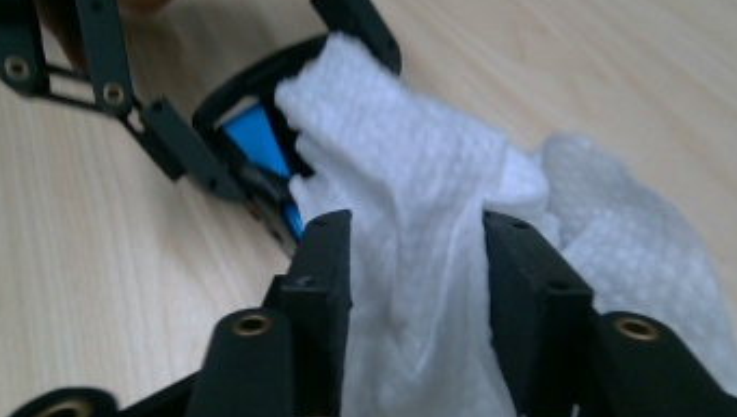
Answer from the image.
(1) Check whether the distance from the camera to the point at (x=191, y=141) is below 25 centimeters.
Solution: Yep
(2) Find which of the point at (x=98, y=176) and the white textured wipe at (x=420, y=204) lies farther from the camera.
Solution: point at (x=98, y=176)
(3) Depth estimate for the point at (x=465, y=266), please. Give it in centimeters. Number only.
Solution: 9.4
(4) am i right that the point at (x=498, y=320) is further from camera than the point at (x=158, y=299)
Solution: Nope
